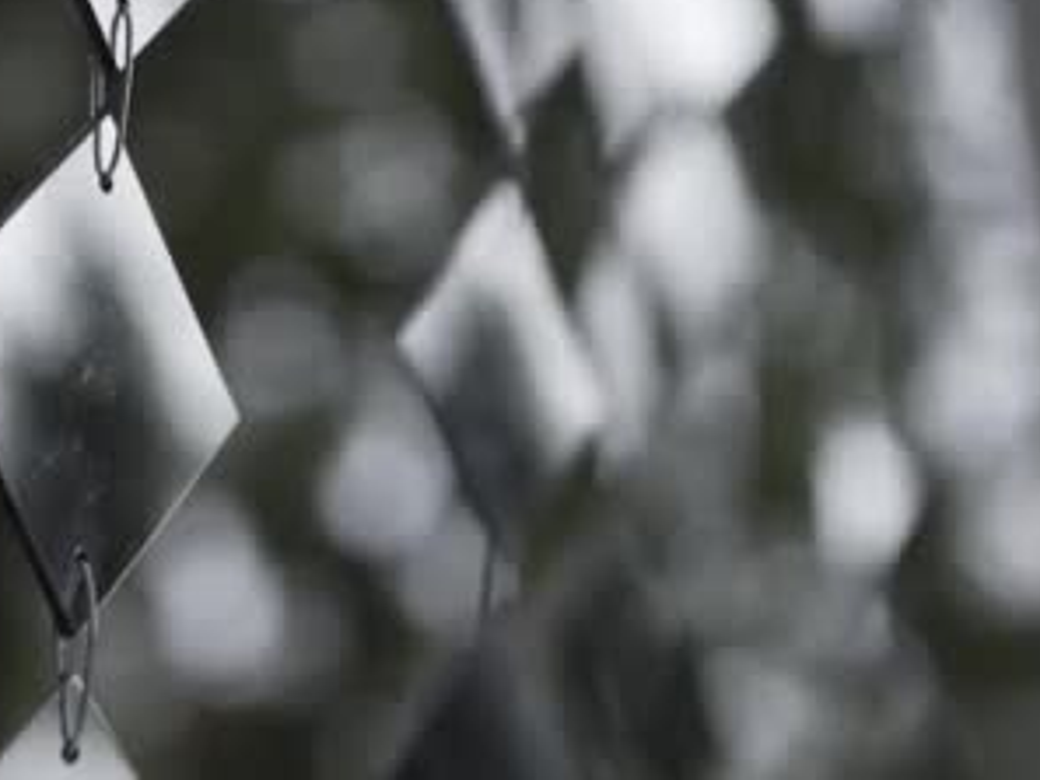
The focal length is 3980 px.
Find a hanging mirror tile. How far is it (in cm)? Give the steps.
Location: (82, 372)
Edge pixels: (57, 166), (110, 592)
Apparent size = sqrt((110 - 57)^2 + (592 - 166)^2) = 429 px
Real size: about 5.1 cm
Distance from the camera = focal length * real size / apparent size = 3980 * 5.1 / 429 = 47.3 cm
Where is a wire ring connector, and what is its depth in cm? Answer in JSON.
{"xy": [113, 92], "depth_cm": 48.8}
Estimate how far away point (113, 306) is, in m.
0.483
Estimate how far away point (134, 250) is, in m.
0.493
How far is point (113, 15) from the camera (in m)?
0.483
